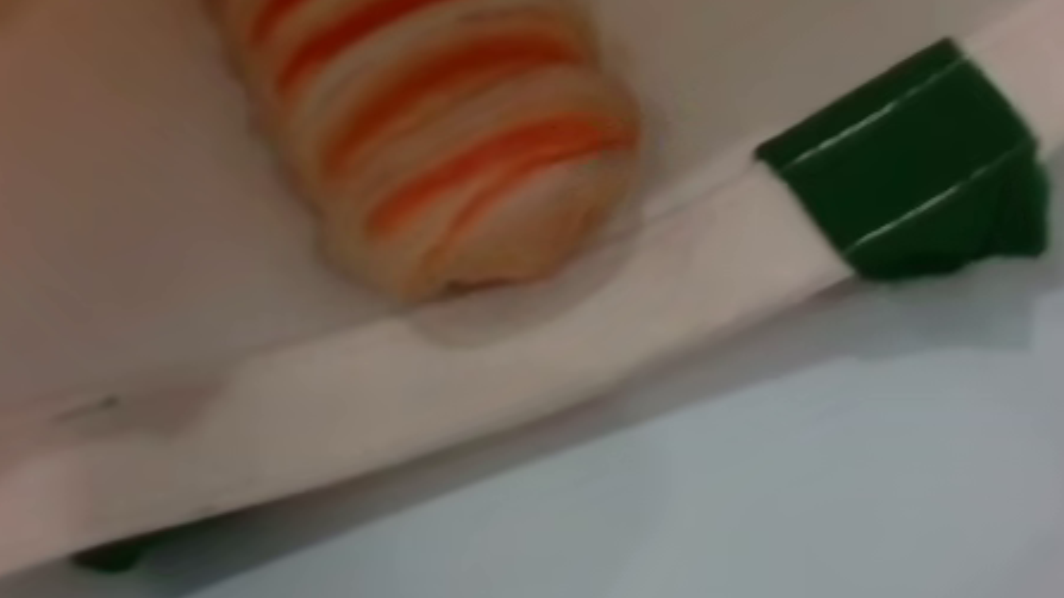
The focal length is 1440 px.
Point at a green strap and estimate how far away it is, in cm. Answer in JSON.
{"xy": [917, 172], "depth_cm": 24.3}
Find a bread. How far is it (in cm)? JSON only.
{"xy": [436, 101], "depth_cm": 23.7}
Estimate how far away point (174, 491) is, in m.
0.24
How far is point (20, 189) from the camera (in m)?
0.28
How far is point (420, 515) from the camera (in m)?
0.25
